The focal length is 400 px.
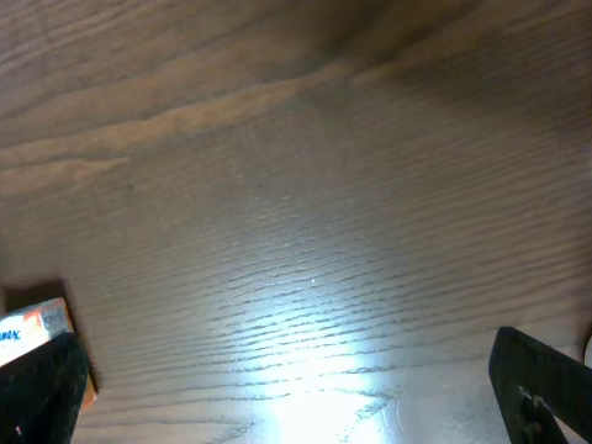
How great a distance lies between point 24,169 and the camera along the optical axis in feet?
0.829

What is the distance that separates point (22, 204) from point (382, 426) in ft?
0.880

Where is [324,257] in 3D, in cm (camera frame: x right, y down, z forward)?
(1.6, 2.0, 23.0)

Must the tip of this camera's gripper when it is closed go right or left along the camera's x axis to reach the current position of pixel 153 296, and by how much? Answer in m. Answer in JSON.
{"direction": "left", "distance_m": 0.087}

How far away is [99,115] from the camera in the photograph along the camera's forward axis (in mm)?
239

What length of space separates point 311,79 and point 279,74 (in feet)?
0.059

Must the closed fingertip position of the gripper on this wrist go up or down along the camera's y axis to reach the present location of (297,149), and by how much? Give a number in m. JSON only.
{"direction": "up", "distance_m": 0.075}

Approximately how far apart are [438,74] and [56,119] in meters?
0.227

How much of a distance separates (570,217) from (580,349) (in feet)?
0.232

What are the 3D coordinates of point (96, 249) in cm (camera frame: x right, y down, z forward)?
(-12.8, 1.8, 25.3)

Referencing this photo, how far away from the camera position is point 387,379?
0.234 m

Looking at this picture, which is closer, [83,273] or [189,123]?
[189,123]

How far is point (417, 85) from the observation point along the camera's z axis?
20.9 cm

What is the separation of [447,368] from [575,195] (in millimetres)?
113

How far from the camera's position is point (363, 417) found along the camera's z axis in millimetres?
240

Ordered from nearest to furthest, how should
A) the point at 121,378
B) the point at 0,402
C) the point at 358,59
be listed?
the point at 0,402 → the point at 358,59 → the point at 121,378

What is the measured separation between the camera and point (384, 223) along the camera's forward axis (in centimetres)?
22.2

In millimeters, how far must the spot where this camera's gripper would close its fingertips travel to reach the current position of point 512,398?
52

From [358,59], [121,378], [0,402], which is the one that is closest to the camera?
[0,402]

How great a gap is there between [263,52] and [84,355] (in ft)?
0.591

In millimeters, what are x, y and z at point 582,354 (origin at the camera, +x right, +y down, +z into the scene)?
(151, 70, 215)

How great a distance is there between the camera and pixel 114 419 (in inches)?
10.58

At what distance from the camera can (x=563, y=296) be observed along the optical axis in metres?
0.213

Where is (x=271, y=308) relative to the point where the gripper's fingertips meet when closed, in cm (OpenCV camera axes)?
(-1.1, 1.7, 14.4)

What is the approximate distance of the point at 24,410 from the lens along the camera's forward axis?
7.0 centimetres

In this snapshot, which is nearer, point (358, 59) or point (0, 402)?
point (0, 402)

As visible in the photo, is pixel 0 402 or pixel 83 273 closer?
pixel 0 402
